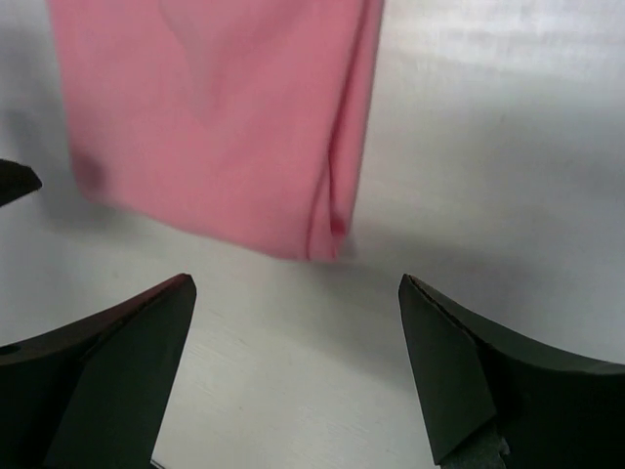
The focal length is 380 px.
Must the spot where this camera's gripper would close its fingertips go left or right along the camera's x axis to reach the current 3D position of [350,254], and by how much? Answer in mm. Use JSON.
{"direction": "right", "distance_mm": 25}

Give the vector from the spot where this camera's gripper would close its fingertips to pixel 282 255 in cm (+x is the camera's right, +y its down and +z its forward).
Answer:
(-1.1, -0.8, 6.6)

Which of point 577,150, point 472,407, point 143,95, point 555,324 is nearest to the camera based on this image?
point 472,407

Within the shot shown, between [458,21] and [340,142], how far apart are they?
0.215 feet

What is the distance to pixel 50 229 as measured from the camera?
32.1 cm

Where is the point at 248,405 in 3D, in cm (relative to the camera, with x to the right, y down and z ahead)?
(-4.7, 11.9, 27.7)

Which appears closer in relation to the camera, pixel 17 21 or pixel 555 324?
pixel 555 324

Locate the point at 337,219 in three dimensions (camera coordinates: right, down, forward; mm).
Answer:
(12, -11, 192)

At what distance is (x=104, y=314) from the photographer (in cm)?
10.0

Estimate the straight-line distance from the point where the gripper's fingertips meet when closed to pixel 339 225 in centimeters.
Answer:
5.3

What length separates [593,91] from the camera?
0.131 meters

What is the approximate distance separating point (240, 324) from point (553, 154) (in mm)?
196

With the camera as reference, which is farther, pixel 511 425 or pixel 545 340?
pixel 545 340

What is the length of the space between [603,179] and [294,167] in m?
0.128

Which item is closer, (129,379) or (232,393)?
(129,379)

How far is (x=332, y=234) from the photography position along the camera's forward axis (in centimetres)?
19.6

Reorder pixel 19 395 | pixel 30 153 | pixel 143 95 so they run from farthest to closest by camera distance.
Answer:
pixel 30 153 > pixel 143 95 > pixel 19 395

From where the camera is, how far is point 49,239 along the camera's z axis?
32.7 centimetres

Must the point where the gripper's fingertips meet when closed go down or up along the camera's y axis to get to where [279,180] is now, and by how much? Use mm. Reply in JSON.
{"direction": "up", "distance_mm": 48}

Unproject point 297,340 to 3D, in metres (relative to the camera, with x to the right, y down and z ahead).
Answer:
(-0.009, 0.061, 0.233)

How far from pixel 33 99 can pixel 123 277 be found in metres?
0.143

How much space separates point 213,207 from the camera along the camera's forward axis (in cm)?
22.8

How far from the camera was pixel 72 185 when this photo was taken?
0.938 feet

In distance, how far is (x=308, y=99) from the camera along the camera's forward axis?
0.584 feet

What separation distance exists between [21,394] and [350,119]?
0.150 m

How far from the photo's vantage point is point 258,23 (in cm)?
17.7

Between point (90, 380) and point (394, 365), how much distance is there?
161 millimetres
